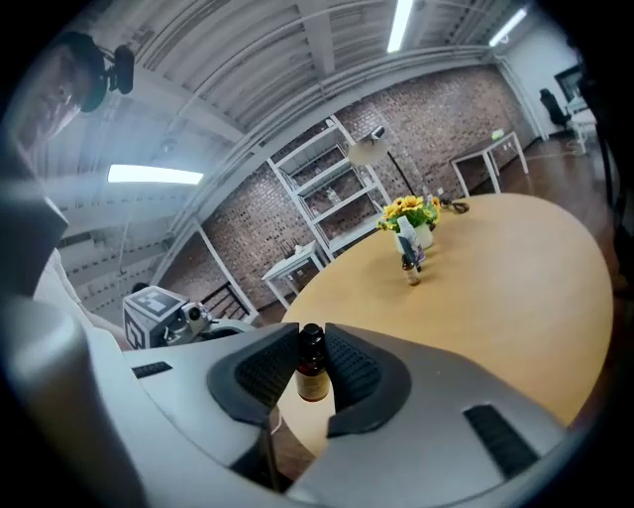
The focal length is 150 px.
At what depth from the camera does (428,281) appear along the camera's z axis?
0.306m

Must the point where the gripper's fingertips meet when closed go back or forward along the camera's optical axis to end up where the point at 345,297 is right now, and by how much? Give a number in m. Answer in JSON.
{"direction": "forward", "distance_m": 0.373}

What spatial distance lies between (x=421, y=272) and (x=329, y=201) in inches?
86.32

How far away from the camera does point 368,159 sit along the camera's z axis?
532 mm

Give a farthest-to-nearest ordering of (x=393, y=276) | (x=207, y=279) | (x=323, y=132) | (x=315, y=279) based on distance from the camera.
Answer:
(x=207, y=279)
(x=323, y=132)
(x=315, y=279)
(x=393, y=276)

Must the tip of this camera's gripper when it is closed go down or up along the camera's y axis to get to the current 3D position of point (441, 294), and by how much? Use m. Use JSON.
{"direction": "down", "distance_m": 0.044}

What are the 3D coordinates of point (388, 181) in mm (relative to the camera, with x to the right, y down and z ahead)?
(1224, -1090, 2162)

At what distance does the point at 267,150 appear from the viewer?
2.298 m

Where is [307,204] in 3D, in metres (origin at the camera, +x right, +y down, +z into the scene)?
(-0.102, -0.725, 2.448)

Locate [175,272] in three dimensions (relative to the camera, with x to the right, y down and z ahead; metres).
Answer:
(-4.070, 0.720, 3.450)

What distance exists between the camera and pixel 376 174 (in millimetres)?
2170

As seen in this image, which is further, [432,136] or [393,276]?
[432,136]

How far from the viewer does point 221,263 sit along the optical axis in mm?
2875

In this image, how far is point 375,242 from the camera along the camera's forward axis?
0.754 metres

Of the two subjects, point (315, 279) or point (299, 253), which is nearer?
point (315, 279)

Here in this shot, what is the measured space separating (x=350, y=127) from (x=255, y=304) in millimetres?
3978

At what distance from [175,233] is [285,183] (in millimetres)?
3081

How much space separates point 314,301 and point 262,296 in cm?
287.1

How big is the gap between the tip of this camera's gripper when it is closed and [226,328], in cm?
14.4

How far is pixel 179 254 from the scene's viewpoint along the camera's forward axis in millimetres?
3250

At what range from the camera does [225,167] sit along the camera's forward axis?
82.61 inches

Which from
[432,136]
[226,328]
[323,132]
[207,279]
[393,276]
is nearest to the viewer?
[226,328]

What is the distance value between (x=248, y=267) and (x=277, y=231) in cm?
104.3

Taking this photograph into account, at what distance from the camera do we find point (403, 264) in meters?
0.329

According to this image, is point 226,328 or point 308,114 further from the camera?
point 308,114

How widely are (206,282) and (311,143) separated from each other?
3.832m

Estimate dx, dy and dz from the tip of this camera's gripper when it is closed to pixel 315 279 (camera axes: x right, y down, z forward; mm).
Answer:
(17, 119, 703)
